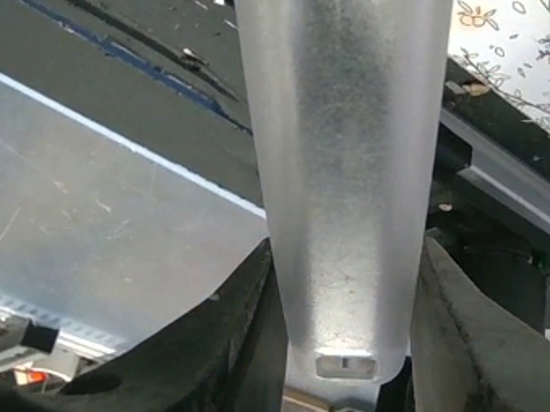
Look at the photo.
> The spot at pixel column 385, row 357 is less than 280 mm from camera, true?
Yes
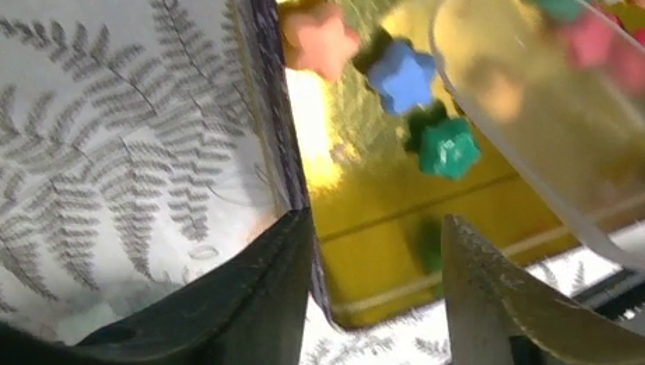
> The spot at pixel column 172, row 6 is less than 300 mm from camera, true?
Yes
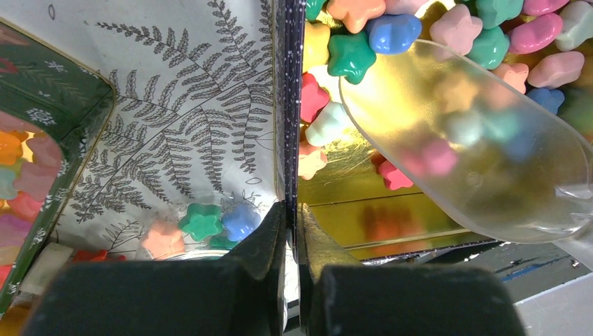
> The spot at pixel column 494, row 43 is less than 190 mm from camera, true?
Yes
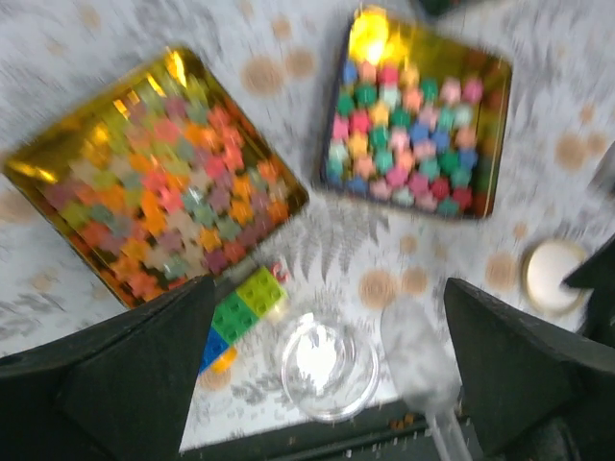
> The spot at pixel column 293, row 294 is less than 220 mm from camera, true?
No
